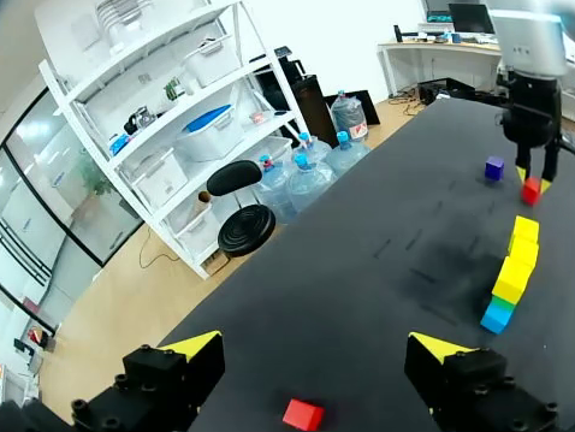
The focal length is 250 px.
- Please give distance of the spot at column 481, row 164 from the loose red cube near column 302, row 413.
A) 30.3 inches
B) 20.5 inches
- B
- what depth is the spot at column 148, row 229 at
A) 107.0 inches
B) 228.3 inches
C) 1038.4 inches
D) 486.9 inches
- A
- Report the depth value at the loose red cube near column 302, row 413.
A) 11.7 inches
B) 8.0 inches
C) 17.2 inches
D) 5.4 inches
- B
- Please tell me the depth of the spot at column 377, row 313 as seen from the camera.
A) 11.2 inches
B) 23.2 inches
C) 5.4 inches
- A
